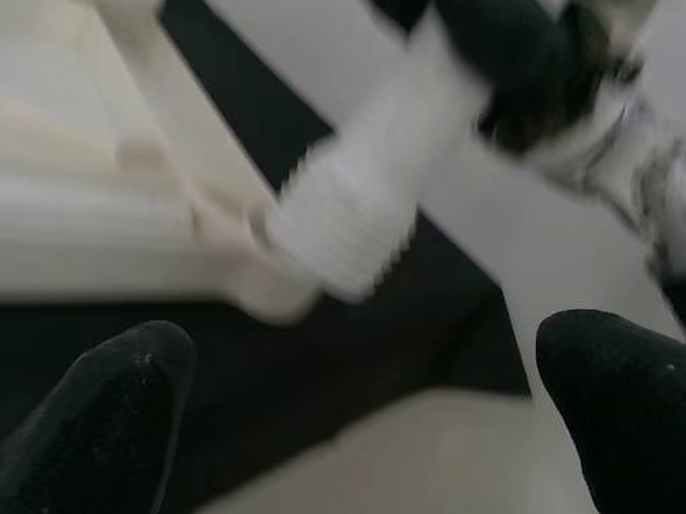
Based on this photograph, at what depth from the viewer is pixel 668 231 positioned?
29.0cm

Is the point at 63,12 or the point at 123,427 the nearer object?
the point at 123,427

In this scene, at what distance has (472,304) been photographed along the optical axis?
0.48 meters

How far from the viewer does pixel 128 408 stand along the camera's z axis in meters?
0.07

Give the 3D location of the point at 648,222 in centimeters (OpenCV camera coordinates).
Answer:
(16.1, -1.8, 29.8)

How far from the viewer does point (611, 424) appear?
8.0cm

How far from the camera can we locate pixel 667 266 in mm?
297

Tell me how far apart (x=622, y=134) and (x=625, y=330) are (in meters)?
0.23

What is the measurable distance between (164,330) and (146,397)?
0.02m

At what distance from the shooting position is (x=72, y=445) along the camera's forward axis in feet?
0.21

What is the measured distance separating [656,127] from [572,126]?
60 mm

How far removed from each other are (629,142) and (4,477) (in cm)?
30.3

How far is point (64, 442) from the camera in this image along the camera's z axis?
65 millimetres

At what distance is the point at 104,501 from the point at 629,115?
29.3cm

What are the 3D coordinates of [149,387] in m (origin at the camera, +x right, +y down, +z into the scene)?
(-0.028, 0.019, 0.079)

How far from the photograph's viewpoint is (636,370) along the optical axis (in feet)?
0.25

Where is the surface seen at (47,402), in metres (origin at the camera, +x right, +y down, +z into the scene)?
(-0.038, 0.019, 0.071)

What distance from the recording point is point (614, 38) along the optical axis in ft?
0.78

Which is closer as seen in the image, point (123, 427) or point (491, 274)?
point (123, 427)
